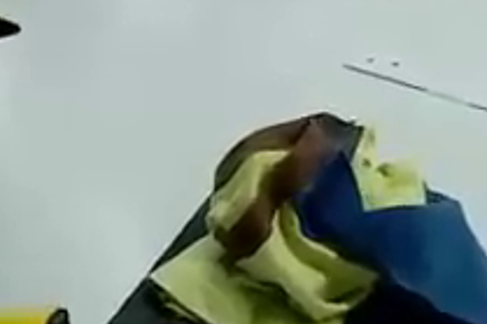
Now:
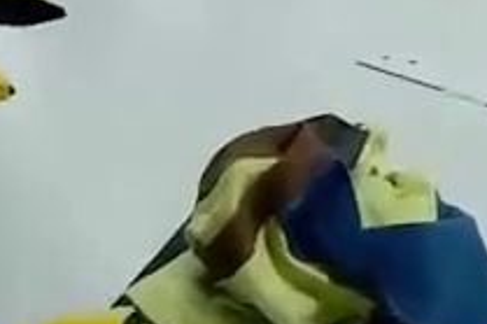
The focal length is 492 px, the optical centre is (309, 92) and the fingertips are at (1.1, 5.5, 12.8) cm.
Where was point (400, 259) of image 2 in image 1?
[397, 236]
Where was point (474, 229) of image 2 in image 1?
[459, 211]
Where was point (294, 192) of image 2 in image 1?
[305, 180]
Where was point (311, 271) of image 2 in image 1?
[321, 249]
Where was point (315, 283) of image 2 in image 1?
[325, 259]
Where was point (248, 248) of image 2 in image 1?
[266, 230]
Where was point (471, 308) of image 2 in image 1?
[461, 279]
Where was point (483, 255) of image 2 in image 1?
[468, 234]
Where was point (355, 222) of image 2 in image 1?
[358, 206]
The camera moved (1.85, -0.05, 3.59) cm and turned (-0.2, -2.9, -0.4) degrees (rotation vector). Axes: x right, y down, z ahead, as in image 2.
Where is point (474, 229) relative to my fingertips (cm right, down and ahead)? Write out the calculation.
Match in image 1: (459, 211)
Lens distortion: too large to triangulate
Estimated depth: about 24.7 cm
Right of the camera: about 8.8 cm
Down from the camera: about 7.4 cm
From the fingertips = (right, down, depth) - fingertips = (8.8, 7.4, 24.7) - (1.1, 5.5, 12.8) = (7.7, 1.9, 11.9) cm
Between the fingers? no
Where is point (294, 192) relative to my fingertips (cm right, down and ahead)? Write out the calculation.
Match in image 1: (305, 180)
Lens distortion: small
With the camera's turn undone = (305, 180) rotated by (0.2, 2.9, 0.4) degrees = (329, 178)
Parallax in x = 329 - 294 = 35 px
Pixels from centre = 329 - 309 = 20 px
Depth = (focal length * move right - pixels from centre * move ahead) / parallax = (492 * 1.85 - 20 * 3.59) / 35 = (910.2 - 71.8) / 35 = 838.4 / 35 = 24.0 cm
Right of the camera = (x - centre x) * depth / focal length = (294 - 309) * 24.0 / 492 = -0.7 cm
Down from the camera = (y - centre y) * depth / focal length = (192 - 92) * 24.0 / 492 = 4.9 cm
From the fingertips = (right, down, depth) - fingertips = (-0.7, 4.9, 24.0) - (1.1, 5.5, 12.8) = (-1.8, -0.6, 11.2) cm
Between the fingers? no
